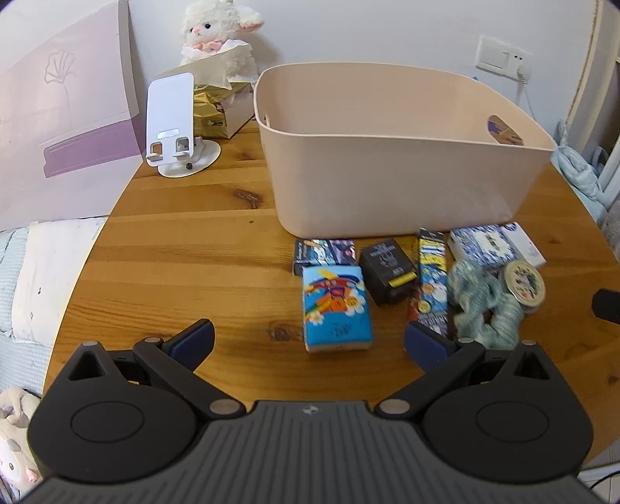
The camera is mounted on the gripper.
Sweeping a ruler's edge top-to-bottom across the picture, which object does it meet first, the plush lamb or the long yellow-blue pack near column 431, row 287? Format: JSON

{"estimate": "the plush lamb"}

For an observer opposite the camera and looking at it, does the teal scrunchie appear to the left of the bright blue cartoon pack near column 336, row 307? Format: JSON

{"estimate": "yes"}

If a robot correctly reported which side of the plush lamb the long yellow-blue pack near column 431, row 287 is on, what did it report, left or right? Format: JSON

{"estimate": "right"}

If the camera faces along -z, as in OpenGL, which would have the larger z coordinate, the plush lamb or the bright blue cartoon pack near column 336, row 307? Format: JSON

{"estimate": "the bright blue cartoon pack"}

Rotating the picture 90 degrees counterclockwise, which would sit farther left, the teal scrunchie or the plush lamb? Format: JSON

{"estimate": "the plush lamb"}

